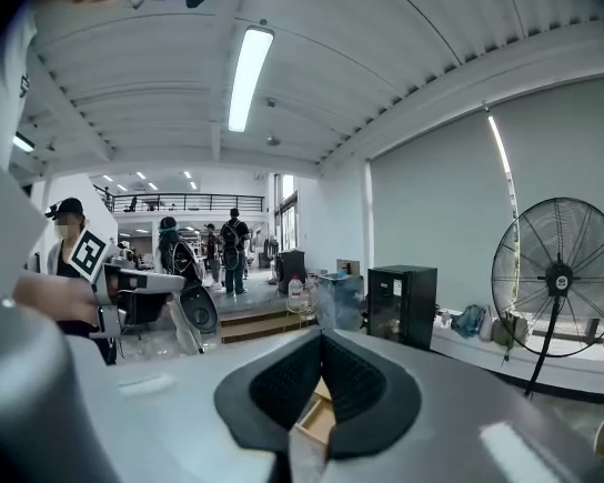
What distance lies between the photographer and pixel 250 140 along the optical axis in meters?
2.38

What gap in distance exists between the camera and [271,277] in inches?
208.68

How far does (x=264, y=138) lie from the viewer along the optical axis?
7.695 ft

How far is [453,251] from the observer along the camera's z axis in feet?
4.31

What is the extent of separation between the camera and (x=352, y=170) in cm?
248.5

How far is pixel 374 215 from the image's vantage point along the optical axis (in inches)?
91.58

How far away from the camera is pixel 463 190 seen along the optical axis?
3.876 feet

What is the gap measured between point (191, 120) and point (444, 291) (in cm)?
362.6

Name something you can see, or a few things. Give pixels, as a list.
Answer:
- open drawer (313, 412)

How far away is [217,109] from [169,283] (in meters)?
2.13

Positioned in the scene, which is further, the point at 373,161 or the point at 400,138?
the point at 373,161

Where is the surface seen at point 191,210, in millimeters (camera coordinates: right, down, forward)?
(-4282, -1212, 5950)

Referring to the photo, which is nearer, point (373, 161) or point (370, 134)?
point (370, 134)

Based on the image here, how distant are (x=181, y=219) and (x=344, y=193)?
620.3cm

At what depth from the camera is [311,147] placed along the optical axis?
8.735ft

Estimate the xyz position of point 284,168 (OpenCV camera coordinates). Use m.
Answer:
(-0.334, -1.353, 2.983)

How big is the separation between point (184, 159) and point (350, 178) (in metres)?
2.66

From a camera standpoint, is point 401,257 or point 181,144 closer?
point 401,257
